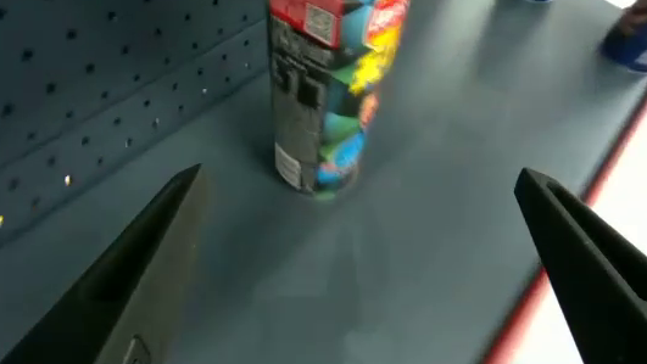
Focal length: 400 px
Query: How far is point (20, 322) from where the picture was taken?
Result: 0.253 metres
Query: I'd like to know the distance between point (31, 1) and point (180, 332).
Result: 0.203 metres
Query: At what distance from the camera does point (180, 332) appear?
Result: 0.254 metres
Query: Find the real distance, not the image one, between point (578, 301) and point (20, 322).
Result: 0.304 metres
